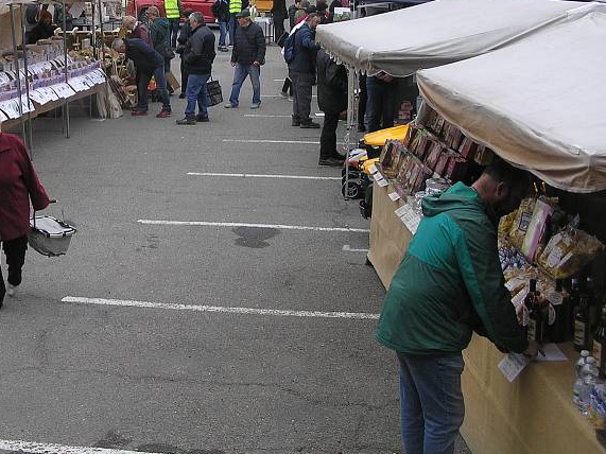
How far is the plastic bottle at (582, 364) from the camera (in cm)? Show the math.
Opposite edges: (587, 350), (576, 376)
True size ≈ 12.1 cm
Size in the image = √((587 − 576)² + (376 − 350)²) = 28 px
Focal length ≈ 960 px
Depth = focal length × true size / size in the image = 960 × 12.1 / 28 = 414.9 cm
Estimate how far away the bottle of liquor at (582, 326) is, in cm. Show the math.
Opposite edges: (582, 295), (580, 350)
True size ≈ 25.0 cm
Size in the image = √((582 − 580)² + (350 − 295)²) = 55 px
Depth = focal length × true size / size in the image = 960 × 25.0 / 55 = 436.4 cm
